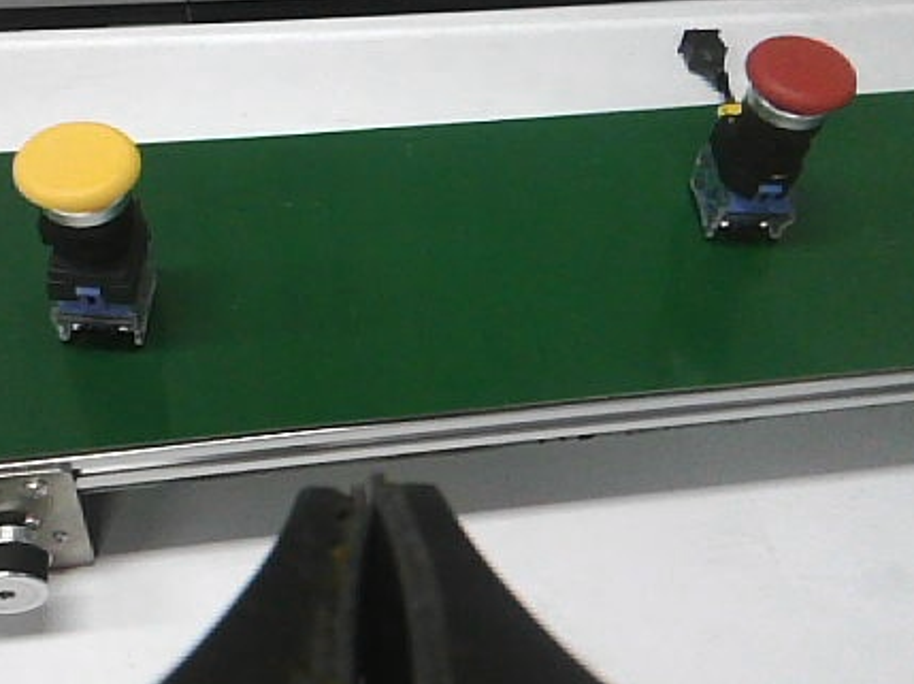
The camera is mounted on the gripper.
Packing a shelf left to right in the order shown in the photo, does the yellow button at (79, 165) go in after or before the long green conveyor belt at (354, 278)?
Before
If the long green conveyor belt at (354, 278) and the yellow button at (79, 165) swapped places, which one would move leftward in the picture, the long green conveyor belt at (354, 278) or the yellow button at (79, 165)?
The long green conveyor belt
